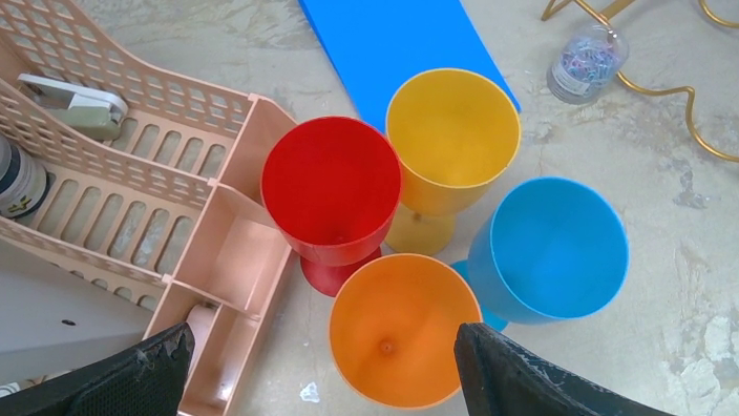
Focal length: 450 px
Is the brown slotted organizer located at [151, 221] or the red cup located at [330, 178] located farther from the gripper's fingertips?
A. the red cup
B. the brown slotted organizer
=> B.
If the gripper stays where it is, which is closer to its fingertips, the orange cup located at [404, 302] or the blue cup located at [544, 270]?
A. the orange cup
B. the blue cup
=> A.
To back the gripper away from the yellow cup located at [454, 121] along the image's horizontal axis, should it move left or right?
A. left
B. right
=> A.
